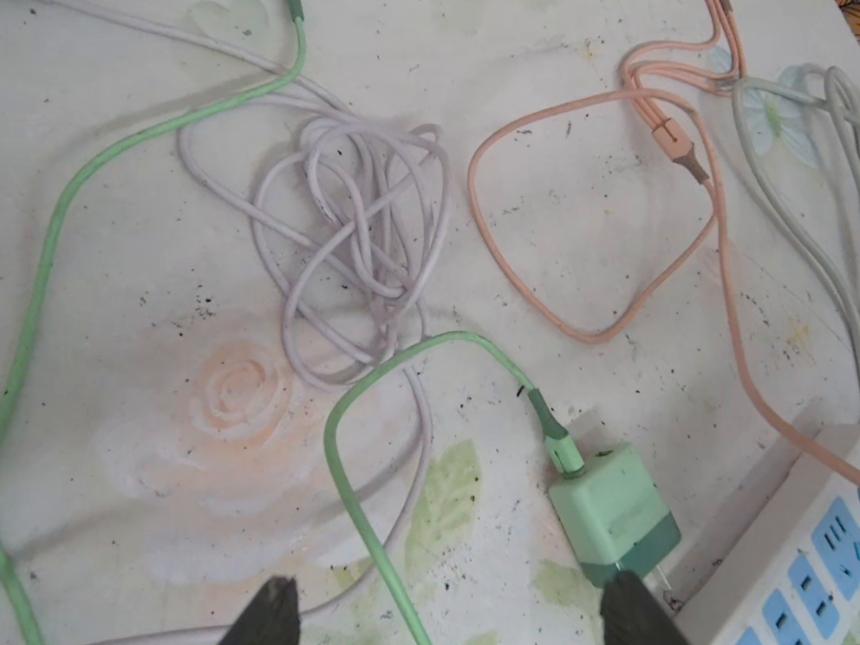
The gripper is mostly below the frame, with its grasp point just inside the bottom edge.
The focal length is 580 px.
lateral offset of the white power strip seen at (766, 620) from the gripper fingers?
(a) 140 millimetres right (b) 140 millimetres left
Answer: (a) 140 millimetres right
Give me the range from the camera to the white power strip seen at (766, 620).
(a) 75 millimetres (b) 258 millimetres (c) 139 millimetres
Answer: (b) 258 millimetres
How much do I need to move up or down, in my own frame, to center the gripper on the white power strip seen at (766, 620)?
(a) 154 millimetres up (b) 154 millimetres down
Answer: (b) 154 millimetres down
